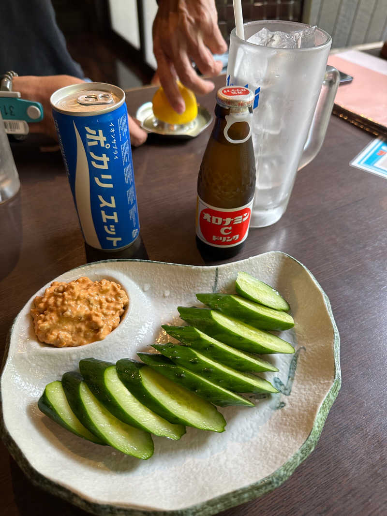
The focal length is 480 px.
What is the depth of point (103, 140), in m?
0.33
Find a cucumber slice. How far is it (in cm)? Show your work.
Pixel: (215, 369)
Endpoints: (152, 345), (275, 392)
Size in the image = √((275 − 152)² + (392 − 345)²) = 132 px
Real size ≈ 8.1 cm
Distance = focal length × real size ÷ size in the image = 480 × 8.1 ÷ 132 = 29.5 cm
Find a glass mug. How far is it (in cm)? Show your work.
Pixel: (282, 110)
Endpoints: (276, 221), (287, 22)
Size in the image = √((287 − 276)² + (221 − 22)²) = 199 px
Real size ≈ 15.1 cm
Distance = focal length × real size ÷ size in the image = 480 × 15.1 ÷ 199 = 36.4 cm
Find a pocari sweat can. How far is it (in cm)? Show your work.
Pixel: (98, 161)
Endpoints: (83, 84), (115, 249)
Size in the image = √((115 − 83)² + (249 − 84)²) = 168 px
Real size ≈ 12.0 cm
Distance = focal length × real size ÷ size in the image = 480 × 12.0 ÷ 168 = 34.3 cm
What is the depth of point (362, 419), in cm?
30.7
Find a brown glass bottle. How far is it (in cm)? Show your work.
Pixel: (227, 178)
Endpoints: (217, 260), (236, 86)
Size in the image = √((236 − 217)² + (260 − 86)²) = 175 px
Real size ≈ 13.3 cm
Distance = focal length × real size ÷ size in the image = 480 × 13.3 ÷ 175 = 36.5 cm
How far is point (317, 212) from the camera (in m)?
0.45
